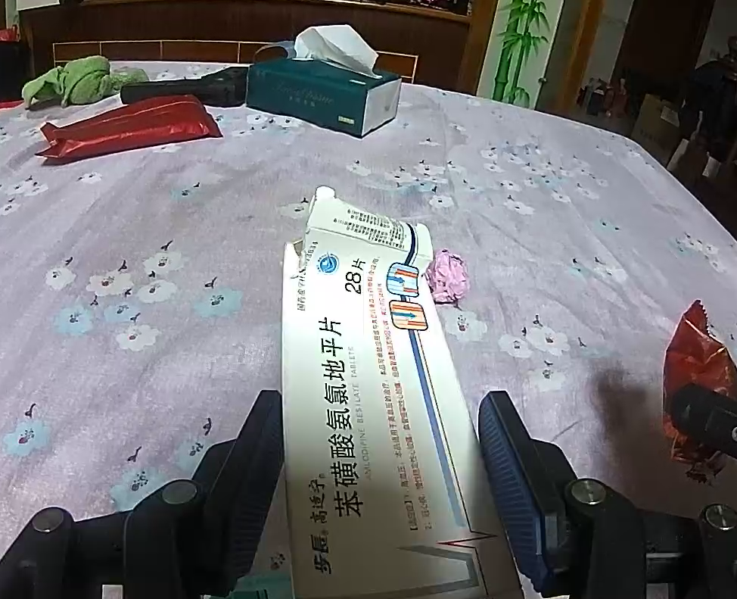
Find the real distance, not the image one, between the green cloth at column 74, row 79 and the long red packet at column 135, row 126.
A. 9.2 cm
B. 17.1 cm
B.
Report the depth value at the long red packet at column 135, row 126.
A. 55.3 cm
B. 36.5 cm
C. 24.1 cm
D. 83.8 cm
B.
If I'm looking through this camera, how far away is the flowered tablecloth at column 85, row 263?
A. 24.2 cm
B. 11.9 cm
A.
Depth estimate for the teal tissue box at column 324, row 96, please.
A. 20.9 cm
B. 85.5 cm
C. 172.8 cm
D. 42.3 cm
D.
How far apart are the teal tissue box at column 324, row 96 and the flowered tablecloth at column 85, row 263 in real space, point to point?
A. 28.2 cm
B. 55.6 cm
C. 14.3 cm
A.
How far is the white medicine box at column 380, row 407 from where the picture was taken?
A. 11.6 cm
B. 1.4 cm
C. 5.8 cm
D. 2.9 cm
A.
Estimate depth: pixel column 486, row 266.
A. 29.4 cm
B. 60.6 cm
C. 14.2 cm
A.
